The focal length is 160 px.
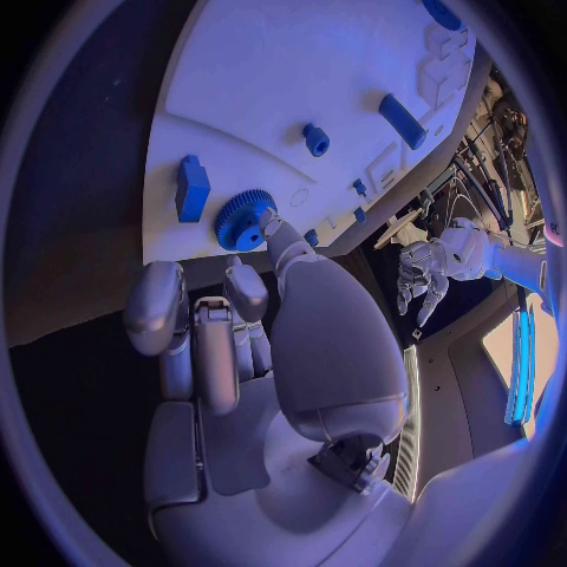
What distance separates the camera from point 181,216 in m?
0.071

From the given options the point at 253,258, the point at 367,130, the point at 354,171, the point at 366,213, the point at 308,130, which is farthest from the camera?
the point at 366,213

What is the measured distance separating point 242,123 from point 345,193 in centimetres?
18.6

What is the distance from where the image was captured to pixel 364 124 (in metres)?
0.095

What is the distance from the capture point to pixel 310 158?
10.5cm

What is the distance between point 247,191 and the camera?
0.116 metres

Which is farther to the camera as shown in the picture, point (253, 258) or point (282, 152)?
point (253, 258)

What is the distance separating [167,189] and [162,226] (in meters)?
0.028

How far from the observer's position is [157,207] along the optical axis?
81 millimetres

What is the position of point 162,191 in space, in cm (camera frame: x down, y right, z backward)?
(-4.5, -7.1, -7.6)

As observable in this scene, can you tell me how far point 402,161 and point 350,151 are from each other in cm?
15.9

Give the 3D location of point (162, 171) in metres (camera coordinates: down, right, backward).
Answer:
(-0.050, -0.065, -0.067)

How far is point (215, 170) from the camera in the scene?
0.283ft

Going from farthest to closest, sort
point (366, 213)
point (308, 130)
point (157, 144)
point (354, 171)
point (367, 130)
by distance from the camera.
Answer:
1. point (366, 213)
2. point (354, 171)
3. point (367, 130)
4. point (308, 130)
5. point (157, 144)

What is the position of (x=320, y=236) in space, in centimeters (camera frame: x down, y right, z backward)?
(-7.7, 8.5, -31.4)

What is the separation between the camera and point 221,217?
0.118m

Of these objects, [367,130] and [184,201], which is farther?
[367,130]

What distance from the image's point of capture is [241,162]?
0.301 ft

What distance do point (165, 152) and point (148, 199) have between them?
0.092 ft

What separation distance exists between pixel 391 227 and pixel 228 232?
176.7 centimetres

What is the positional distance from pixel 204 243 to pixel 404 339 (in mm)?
3506

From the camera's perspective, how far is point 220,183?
9.7cm

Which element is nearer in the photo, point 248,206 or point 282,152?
point 282,152
